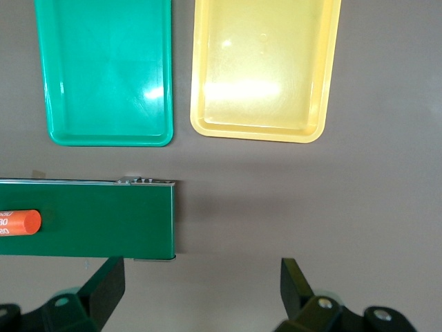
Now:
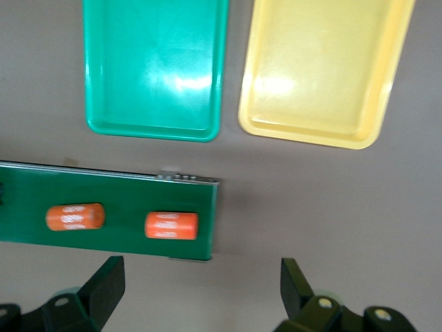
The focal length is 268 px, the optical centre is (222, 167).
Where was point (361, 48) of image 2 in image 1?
[300, 48]
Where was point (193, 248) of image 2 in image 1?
[157, 248]
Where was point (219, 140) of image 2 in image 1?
[176, 144]
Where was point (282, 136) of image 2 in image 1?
[233, 135]
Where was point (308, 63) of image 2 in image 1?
[252, 66]
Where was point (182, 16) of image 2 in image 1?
[131, 31]
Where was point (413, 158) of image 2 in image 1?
[362, 148]
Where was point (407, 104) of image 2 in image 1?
[350, 97]
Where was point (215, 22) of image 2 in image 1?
[162, 34]
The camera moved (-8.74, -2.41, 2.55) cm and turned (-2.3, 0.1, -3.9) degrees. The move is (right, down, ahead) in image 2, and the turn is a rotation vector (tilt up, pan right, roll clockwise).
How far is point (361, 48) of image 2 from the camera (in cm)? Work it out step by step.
Same point in image 1: (300, 48)
Lens distortion: small
With the camera's turn undone = (300, 48) rotated by (2.3, -0.1, 3.9) degrees = (309, 41)
Shift in x = 309 - 361 = -52 px
Pixels from centre = 309 - 222 = 87 px
Depth = (focal length × move right - pixels from centre × move ahead) / shift = (268 × (-8.74) - 87 × 2.55) / (-52) = (-2342.32 - 221.85) / (-52) = -2564.17 / (-52) = 49.3 cm
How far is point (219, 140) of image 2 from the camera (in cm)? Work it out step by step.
Same point in image 1: (176, 144)
Lens distortion: small
With the camera's turn undone = (176, 144) rotated by (2.3, -0.1, 3.9) degrees = (177, 130)
Shift in x = 177 - 219 = -42 px
Pixels from centre = 177 - 222 = -45 px
Depth = (focal length × move right - pixels from centre × move ahead) / shift = (268 × (-8.74) - (-45) × 2.55) / (-42) = (-2342.32 - (-114.75)) / (-42) = -2227.57 / (-42) = 53.0 cm
